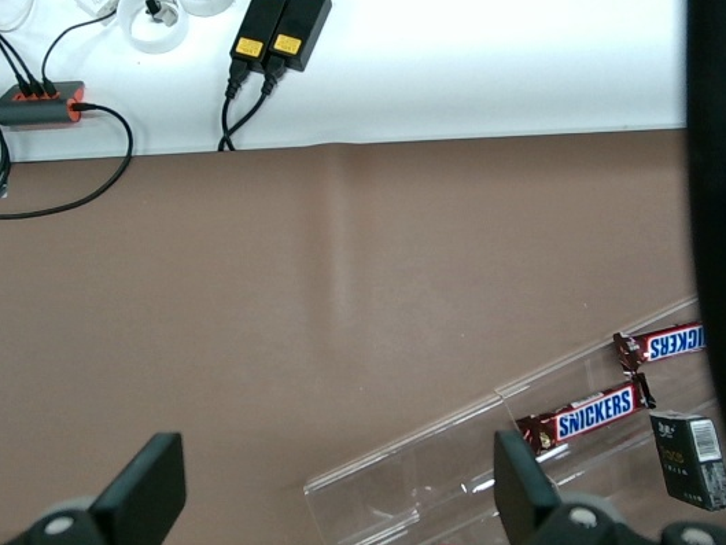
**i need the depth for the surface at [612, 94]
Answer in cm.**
Looks like 65.8 centimeters.

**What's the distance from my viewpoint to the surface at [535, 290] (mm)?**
Somewhere near 603 millimeters.

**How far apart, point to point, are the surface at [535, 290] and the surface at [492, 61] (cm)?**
29.0 centimeters

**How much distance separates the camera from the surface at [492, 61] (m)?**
Close to 0.662 meters.

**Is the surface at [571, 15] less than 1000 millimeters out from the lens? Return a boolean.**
True

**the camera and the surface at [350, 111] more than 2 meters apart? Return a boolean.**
False

